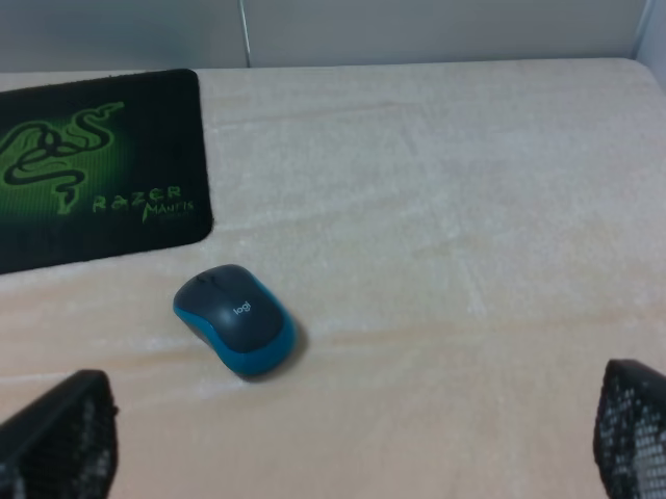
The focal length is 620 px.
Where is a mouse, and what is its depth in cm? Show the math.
Location: (225, 304)
Edge pixels: (209, 346), (268, 289)
Size in pixels = √((268 − 209)² + (346 − 289)²) = 82 px
Real size ≈ 5.3 cm
Depth = focal length × real size ÷ size in pixels = 620 × 5.3 ÷ 82 = 40.1 cm
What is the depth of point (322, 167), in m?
0.546
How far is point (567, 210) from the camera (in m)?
0.500
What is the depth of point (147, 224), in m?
0.505
